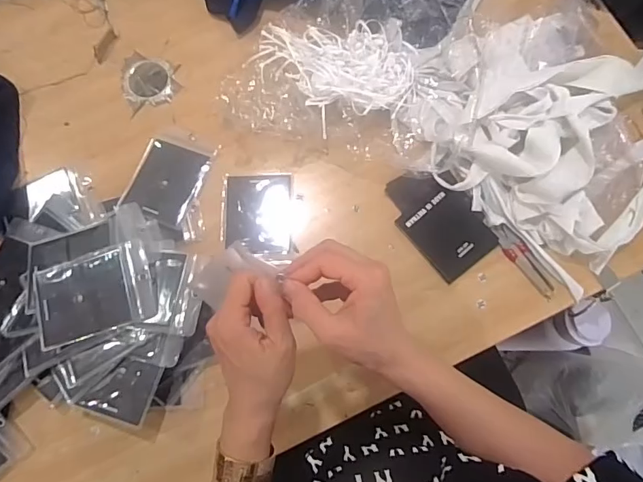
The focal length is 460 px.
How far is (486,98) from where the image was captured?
21.23 inches

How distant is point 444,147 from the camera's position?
0.563 metres

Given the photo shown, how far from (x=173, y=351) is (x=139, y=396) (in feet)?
0.194

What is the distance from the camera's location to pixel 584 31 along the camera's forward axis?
58.7 cm

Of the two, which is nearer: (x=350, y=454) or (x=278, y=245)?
(x=350, y=454)

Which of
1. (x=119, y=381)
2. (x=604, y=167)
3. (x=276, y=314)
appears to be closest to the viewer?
(x=276, y=314)

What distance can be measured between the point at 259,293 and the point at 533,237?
1.184 feet

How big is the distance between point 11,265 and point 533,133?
0.632m

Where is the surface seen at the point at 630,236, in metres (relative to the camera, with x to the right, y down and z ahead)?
(0.359, -0.005, 0.532)

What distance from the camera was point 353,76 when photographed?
0.543 meters

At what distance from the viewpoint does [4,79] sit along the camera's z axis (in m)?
0.599

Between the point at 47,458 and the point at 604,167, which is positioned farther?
the point at 604,167

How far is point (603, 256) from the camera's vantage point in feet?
1.750

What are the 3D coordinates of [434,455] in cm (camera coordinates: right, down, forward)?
(10.2, 19.3, 40.7)

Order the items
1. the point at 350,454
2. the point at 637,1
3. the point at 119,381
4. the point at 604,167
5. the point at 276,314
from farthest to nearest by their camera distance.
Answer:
the point at 637,1
the point at 604,167
the point at 119,381
the point at 350,454
the point at 276,314

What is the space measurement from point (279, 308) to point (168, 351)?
0.619 feet

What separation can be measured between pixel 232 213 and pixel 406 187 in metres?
0.219

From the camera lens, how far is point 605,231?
522mm

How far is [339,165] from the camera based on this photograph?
57.7 centimetres

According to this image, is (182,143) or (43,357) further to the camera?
(182,143)

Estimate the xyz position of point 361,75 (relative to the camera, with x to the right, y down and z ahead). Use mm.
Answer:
(47, -197, 544)

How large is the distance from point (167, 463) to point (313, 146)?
410 millimetres

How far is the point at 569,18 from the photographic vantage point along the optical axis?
1.936 feet
